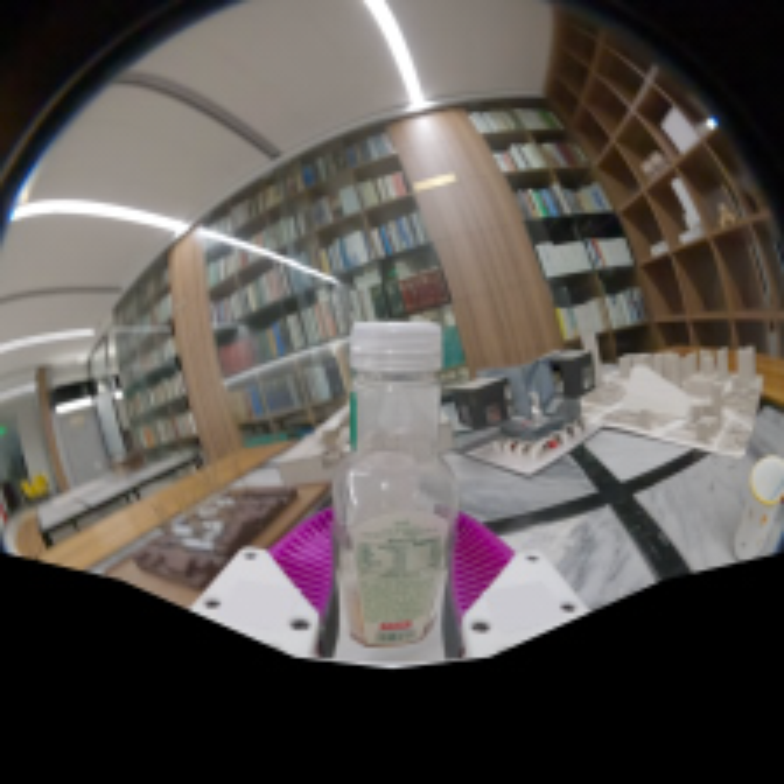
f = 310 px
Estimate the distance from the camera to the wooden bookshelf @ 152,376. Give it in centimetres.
Approximately 309.7 cm
